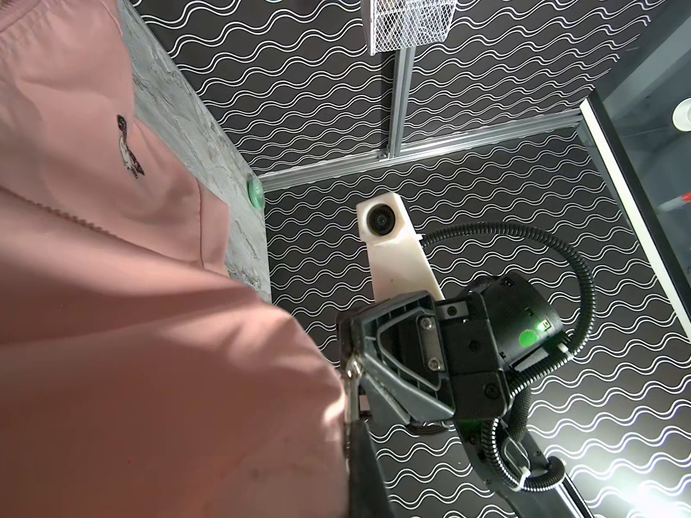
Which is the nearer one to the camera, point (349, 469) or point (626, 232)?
point (349, 469)

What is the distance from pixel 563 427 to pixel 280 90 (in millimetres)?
917

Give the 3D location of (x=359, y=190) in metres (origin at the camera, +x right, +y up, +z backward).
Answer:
(0.040, 0.190, -0.843)

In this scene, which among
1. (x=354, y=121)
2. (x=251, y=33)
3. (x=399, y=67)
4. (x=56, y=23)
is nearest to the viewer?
(x=56, y=23)

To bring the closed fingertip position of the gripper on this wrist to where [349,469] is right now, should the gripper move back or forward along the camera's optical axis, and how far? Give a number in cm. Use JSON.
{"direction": "back", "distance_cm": 2.2}

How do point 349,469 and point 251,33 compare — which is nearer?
point 349,469

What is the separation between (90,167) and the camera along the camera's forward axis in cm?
22.0

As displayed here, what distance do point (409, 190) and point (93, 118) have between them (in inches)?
28.04

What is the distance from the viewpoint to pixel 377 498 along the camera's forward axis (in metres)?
0.066

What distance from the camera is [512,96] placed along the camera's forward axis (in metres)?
0.705

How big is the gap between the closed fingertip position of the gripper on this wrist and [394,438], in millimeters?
714

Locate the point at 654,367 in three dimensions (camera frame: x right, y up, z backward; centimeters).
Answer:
(69.5, -22.9, -65.7)

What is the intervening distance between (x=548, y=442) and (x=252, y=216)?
0.821 meters

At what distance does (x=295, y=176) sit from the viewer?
2.752 feet

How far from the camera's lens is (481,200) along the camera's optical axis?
793mm

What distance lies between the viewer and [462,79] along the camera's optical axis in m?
0.633

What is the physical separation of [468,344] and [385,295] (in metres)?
0.060

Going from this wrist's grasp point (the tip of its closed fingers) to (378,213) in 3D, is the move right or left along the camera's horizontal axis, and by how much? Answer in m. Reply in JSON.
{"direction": "right", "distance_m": 0.025}

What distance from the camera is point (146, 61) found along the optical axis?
1.240 feet

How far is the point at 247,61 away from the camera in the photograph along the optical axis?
52.1 centimetres

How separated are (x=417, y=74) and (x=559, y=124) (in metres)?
0.491

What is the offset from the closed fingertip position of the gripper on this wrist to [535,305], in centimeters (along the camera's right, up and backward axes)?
(14.1, 1.6, -11.7)

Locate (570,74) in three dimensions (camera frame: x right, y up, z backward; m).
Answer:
(0.537, 0.413, -0.673)

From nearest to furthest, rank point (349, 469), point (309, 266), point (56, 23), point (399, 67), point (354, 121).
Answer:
point (349, 469)
point (56, 23)
point (399, 67)
point (354, 121)
point (309, 266)

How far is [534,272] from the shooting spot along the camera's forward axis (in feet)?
2.458

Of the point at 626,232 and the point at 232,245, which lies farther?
the point at 626,232

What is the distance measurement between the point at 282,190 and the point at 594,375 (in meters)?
0.903
